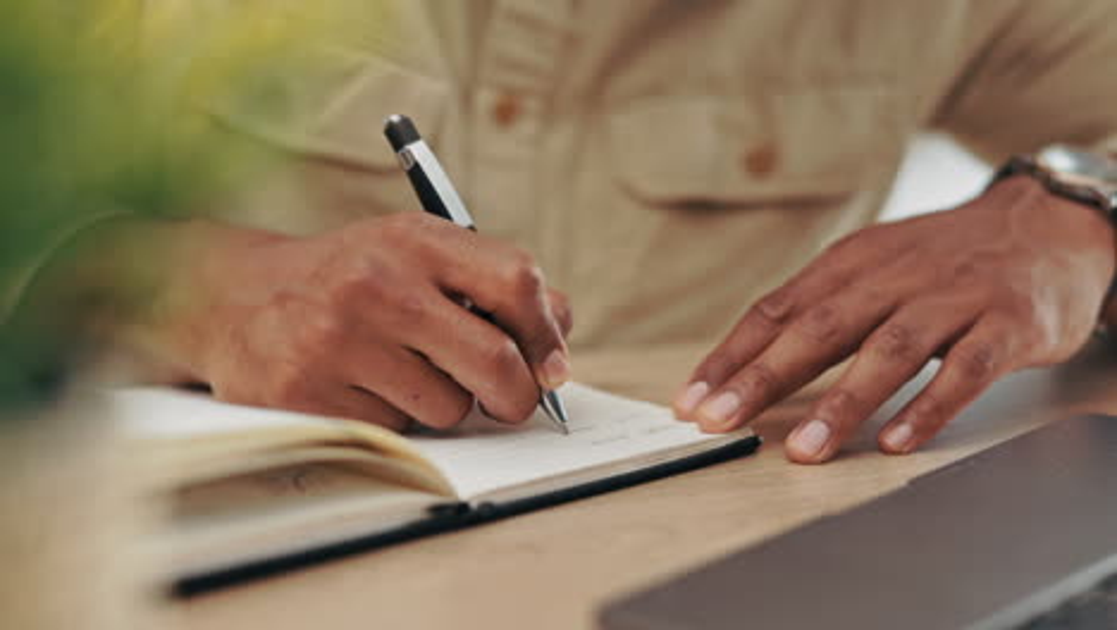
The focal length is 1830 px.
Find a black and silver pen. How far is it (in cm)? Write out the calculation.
Position in the image: (449, 211)
Endpoints: (392, 115), (569, 433)
Apparent size = √((569 - 392)² + (433 - 115)²) = 364 px
Actual size ≈ 12.8 cm
Depth = focal length · actual size / apparent size = 1830 · 12.8 / 364 = 64.4 cm
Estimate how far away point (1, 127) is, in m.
0.337
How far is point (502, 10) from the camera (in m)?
0.871
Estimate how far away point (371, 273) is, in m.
0.613
